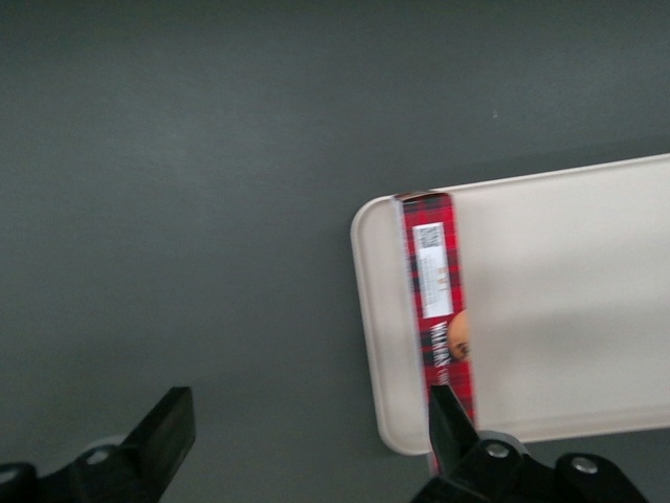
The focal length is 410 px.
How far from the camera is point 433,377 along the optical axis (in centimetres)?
32.7

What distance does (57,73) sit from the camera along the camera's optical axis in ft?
1.24

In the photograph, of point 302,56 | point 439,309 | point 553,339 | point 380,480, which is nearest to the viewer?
point 439,309

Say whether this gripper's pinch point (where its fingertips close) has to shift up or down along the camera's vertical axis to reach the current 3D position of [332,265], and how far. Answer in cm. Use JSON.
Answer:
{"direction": "up", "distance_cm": 4.4}

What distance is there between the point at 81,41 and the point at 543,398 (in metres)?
0.56

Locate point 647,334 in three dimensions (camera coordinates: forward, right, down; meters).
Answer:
(0.386, 0.296, 0.074)

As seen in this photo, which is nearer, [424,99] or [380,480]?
[424,99]

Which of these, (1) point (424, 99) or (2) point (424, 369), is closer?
(2) point (424, 369)

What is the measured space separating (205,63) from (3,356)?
1.181ft

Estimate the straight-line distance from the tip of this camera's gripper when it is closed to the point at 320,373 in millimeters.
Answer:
250

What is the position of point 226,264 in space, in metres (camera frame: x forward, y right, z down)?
(0.394, -0.108, 0.007)

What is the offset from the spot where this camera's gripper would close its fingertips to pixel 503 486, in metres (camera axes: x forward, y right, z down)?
(-0.074, 0.049, -0.001)

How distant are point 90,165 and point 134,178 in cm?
4.4

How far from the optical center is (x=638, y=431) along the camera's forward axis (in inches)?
15.64

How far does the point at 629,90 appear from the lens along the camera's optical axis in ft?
1.18

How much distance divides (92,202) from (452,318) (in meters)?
0.35

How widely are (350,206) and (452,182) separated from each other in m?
0.10

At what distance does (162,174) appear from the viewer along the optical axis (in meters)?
0.39

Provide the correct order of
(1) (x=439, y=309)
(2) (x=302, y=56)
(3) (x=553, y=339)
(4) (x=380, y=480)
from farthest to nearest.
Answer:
(4) (x=380, y=480)
(3) (x=553, y=339)
(2) (x=302, y=56)
(1) (x=439, y=309)

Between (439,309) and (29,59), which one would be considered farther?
(29,59)

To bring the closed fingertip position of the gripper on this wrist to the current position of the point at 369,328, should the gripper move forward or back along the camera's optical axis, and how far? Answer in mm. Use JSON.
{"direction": "forward", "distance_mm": 228}

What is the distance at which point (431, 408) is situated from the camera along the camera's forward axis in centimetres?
14.0

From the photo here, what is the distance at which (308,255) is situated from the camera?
15.38 inches

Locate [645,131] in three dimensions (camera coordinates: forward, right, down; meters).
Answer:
(0.364, 0.277, -0.113)

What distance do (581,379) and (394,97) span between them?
32.5cm

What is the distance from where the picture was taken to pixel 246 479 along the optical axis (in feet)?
1.39

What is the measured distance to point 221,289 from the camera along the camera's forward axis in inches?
15.65
